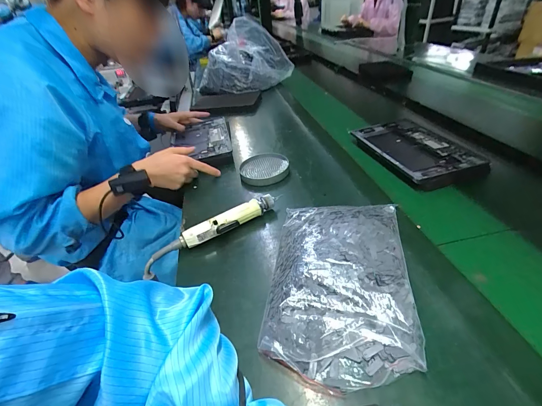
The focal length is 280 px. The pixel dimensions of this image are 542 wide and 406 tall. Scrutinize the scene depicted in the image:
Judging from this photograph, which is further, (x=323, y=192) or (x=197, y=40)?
(x=197, y=40)

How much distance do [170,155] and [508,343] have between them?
2.001ft

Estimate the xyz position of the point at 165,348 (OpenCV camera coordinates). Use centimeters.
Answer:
(-8.7, 12.0, 23.2)

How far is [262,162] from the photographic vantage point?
692mm

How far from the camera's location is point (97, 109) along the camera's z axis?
557mm

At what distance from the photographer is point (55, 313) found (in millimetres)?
196

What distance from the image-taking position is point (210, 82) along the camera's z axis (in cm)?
118.1

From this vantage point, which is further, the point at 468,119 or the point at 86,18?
the point at 468,119

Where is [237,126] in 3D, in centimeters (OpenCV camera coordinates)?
(-10.8, -25.0, 91.7)

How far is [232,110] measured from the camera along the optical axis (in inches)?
40.25

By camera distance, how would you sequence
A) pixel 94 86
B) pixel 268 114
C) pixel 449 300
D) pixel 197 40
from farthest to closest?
pixel 197 40 > pixel 268 114 > pixel 94 86 > pixel 449 300

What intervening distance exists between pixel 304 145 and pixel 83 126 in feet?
1.62

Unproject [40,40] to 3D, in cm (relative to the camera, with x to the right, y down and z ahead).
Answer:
(-38.7, -27.3, 47.4)

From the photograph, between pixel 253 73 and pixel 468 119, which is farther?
pixel 468 119

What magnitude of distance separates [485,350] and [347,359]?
0.467 ft

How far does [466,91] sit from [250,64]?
1020 mm

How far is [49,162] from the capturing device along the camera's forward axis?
0.46 metres

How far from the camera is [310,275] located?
0.37 metres

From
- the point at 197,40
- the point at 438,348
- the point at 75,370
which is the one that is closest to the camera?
the point at 75,370

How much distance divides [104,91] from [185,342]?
58.2cm

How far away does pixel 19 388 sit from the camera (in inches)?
6.83

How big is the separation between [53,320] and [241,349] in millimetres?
204

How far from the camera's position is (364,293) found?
1.143 feet
